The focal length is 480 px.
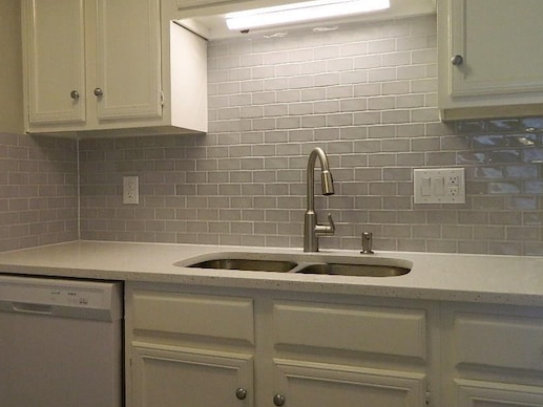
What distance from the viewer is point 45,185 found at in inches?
88.4

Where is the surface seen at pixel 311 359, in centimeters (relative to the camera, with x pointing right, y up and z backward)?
(12, -47, -144)

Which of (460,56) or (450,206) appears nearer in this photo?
(460,56)

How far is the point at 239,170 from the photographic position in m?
2.15

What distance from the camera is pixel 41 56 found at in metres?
2.07

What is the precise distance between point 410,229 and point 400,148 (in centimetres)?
33

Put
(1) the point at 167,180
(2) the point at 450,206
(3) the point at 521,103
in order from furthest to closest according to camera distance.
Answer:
(1) the point at 167,180 → (2) the point at 450,206 → (3) the point at 521,103

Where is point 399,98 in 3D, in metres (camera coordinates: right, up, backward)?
(0.51, 0.42, -1.91)

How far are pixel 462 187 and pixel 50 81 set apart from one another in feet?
5.86

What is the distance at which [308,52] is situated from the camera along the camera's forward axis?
2022 millimetres

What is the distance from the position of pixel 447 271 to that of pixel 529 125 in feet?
2.22

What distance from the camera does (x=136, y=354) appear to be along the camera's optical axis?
1.62 meters

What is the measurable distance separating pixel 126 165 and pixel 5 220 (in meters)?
0.58

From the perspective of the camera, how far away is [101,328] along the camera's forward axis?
1.63 metres

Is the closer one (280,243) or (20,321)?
(20,321)

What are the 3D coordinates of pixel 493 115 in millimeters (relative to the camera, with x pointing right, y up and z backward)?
(817, 324, -1765)

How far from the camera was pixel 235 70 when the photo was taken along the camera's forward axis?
6.99 feet

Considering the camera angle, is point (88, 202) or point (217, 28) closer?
point (217, 28)

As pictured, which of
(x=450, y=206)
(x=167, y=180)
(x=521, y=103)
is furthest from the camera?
(x=167, y=180)

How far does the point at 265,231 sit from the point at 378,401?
0.93 metres

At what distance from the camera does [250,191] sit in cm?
213

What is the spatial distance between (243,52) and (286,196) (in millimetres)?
673

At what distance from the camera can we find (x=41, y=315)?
1.71m
